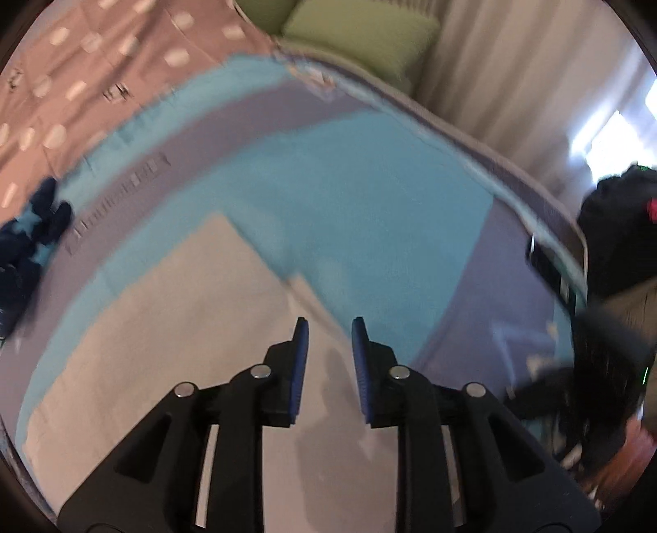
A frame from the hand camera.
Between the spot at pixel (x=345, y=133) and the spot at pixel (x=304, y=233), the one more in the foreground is the spot at pixel (x=304, y=233).
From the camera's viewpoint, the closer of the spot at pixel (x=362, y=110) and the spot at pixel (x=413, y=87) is the spot at pixel (x=362, y=110).
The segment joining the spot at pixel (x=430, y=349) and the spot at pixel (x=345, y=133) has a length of 28.8 centimeters.
